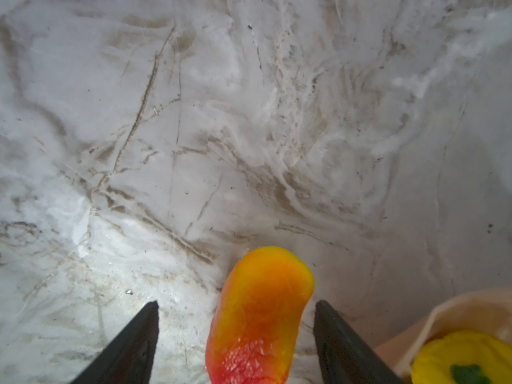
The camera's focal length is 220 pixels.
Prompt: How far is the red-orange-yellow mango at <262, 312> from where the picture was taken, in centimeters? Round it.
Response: approx. 10 cm

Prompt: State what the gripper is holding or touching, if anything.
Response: The gripper doesn't appear to be holding anything, though its open fingers are on either side of a red, orange and yellow mango-like object.

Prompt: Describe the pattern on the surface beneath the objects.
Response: It has a marble-like pattern of brown and grey veins on a pale background.

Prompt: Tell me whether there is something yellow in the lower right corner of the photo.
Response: Yes, there is a yellow object with a green patch in the lower right corner.

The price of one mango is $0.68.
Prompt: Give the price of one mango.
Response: $0.68

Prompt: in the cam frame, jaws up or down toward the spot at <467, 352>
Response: down

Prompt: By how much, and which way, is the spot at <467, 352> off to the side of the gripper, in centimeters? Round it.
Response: right: 13 cm

